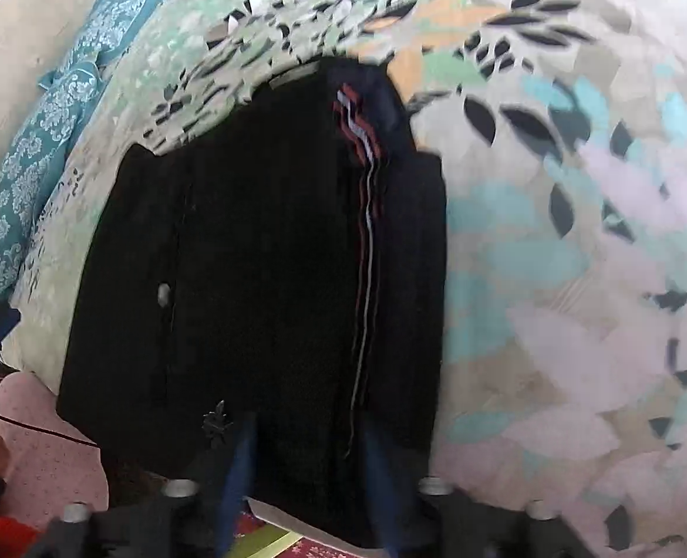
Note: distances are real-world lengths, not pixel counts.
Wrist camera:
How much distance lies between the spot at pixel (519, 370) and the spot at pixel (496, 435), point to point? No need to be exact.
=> around 3 cm
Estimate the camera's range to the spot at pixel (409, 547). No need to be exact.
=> around 6 cm
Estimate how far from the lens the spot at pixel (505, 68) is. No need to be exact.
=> around 17 cm
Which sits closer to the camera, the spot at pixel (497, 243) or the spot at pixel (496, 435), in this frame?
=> the spot at pixel (496, 435)
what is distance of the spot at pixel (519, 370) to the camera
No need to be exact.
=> around 12 cm
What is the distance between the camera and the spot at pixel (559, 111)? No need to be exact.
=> around 15 cm
